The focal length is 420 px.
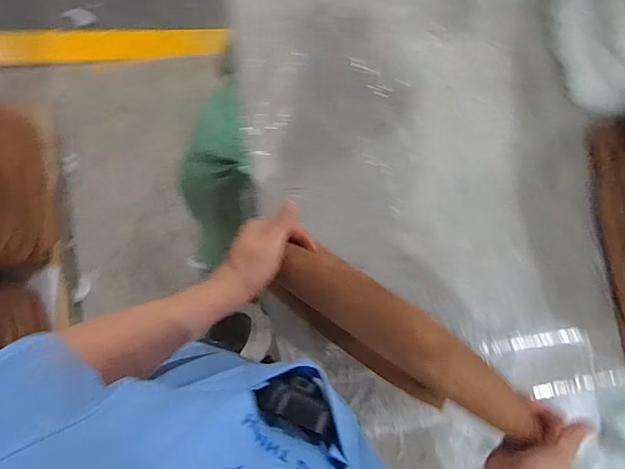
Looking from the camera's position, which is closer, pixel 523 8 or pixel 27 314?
pixel 523 8

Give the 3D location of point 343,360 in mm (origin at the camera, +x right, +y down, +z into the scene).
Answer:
(49, 207, 691)

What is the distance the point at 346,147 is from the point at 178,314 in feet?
1.462

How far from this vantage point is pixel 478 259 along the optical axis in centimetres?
76.2

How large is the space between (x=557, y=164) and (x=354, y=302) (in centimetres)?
56.6

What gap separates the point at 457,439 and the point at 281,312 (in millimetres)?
800

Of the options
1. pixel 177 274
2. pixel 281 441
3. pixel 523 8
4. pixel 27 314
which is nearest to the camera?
pixel 281 441

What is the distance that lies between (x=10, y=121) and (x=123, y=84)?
0.491m

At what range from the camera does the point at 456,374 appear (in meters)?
0.514

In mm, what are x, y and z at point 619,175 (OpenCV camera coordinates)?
(525, -102, 761)

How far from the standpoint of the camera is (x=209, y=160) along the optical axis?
2.755ft

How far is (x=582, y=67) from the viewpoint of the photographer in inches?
32.05

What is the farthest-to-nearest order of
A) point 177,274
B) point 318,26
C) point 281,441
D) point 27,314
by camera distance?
point 177,274, point 27,314, point 318,26, point 281,441

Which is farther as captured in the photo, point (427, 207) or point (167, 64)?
point (167, 64)

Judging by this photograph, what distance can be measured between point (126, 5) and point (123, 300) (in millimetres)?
1229

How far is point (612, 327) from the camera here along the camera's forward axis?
2.628 feet

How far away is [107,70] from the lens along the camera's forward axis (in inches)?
55.42

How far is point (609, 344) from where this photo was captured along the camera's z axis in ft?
2.642

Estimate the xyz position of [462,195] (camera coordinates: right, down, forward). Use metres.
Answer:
(0.264, -0.068, 0.762)

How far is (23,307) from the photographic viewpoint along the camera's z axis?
3.310 ft

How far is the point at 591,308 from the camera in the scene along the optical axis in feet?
2.641

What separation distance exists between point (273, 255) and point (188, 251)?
3.272 feet

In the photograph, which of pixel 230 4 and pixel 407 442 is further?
pixel 407 442
